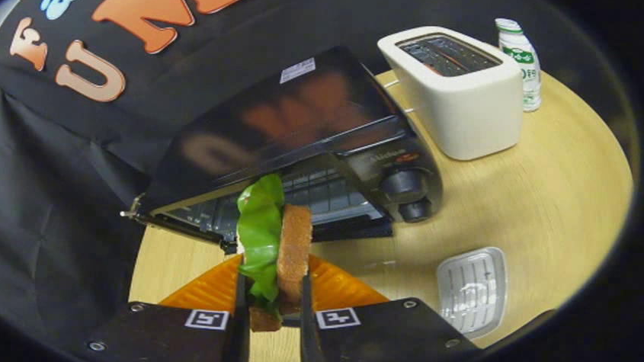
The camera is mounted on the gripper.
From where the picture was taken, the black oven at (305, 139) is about 7.1 inches away.
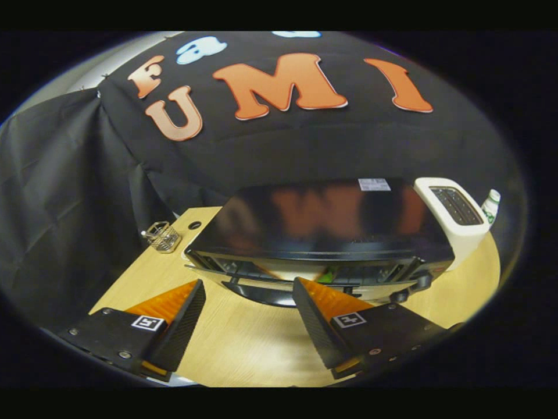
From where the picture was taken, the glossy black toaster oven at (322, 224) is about 9.7 inches away.
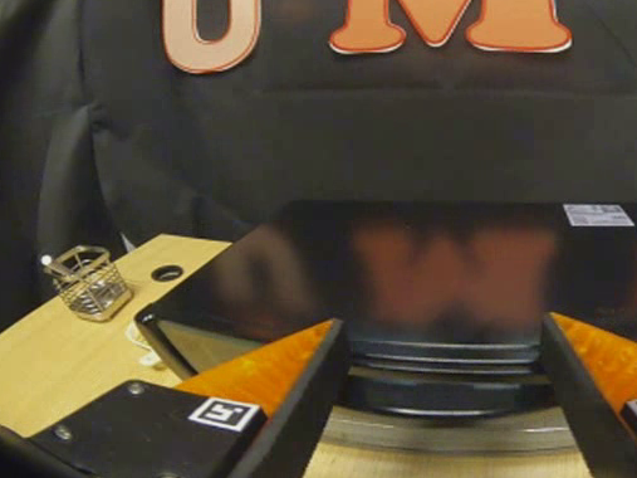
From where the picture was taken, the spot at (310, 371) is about 5.1 inches away.
